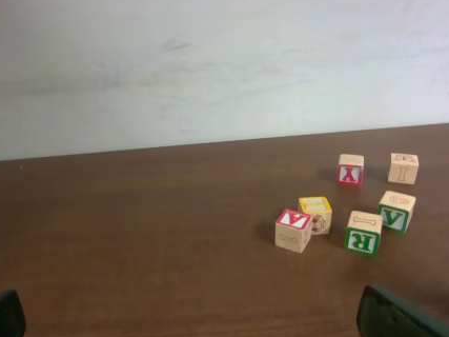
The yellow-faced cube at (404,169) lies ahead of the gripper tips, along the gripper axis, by 33cm.
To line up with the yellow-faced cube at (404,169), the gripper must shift right.
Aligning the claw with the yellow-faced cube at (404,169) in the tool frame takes 27cm to the right and 10cm down.
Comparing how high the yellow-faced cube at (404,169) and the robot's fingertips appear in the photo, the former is higher.
